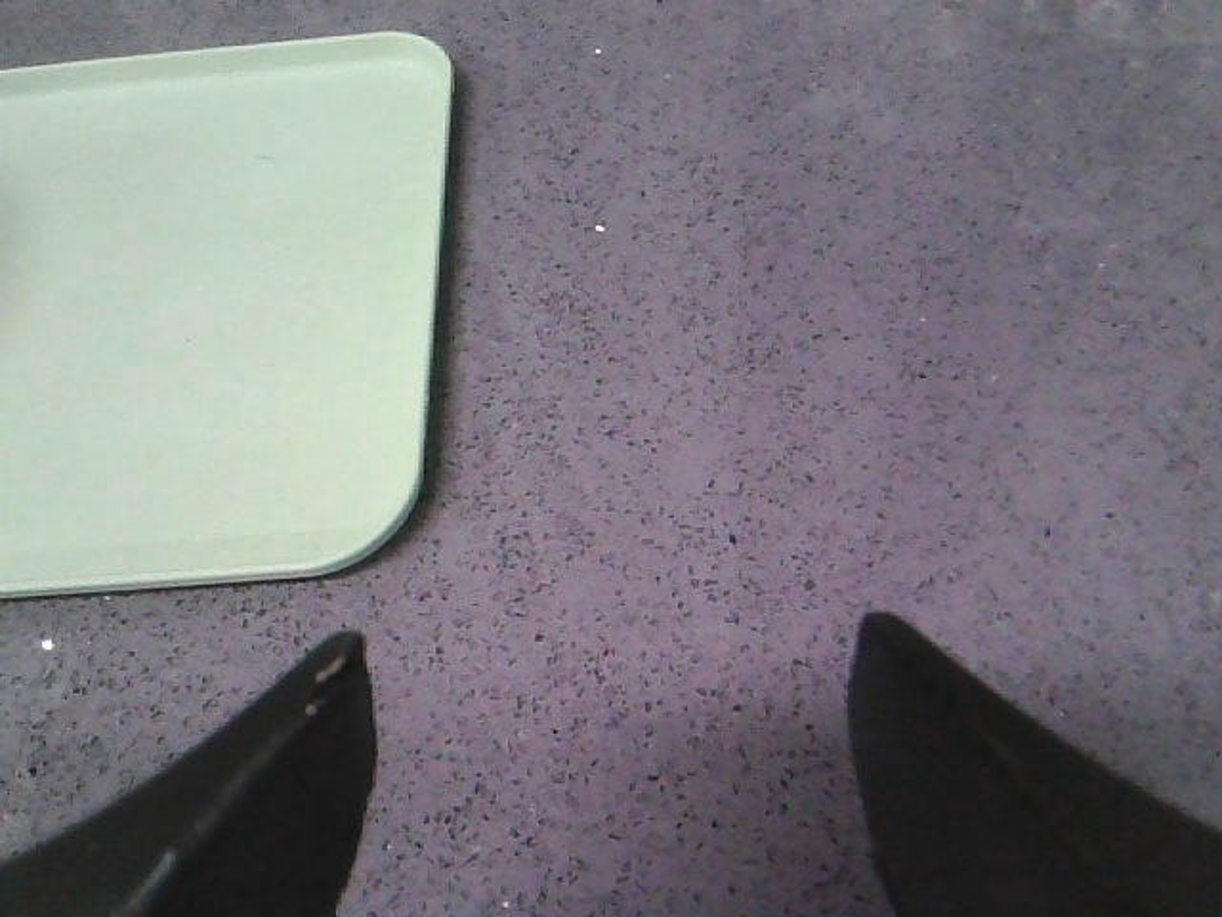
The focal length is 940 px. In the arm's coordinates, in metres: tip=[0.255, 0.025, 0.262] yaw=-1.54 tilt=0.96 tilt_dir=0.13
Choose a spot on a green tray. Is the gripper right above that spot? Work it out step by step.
Green tray: pixel (222, 214)
Going straight down, the gripper lands at: (716, 895)
Offset right in the picture ~ -0.184 m
Offset up in the picture ~ 0.259 m
Picture right, in the arm's axes = (cos(yaw), sin(yaw)) = (cos(-1.54), sin(-1.54)) = (0.031, -1.000)
Picture up, in the arm's axes = (-sin(yaw), cos(yaw)) = (1.000, 0.031)
Move = offset right * picture right + offset up * picture up = -0.184 * (0.031, -1.000) + 0.259 * (1.000, 0.031) = (0.253, 0.192) m
Target = tip + move = (0.255, 0.025) + (0.253, 0.192) = (0.508, 0.217) m
Distance to move = sqrt(0.253**2 + 0.192**2) = 0.318 m
Lined up (within 0.02 m)? 0.318 >= 0.02, so no
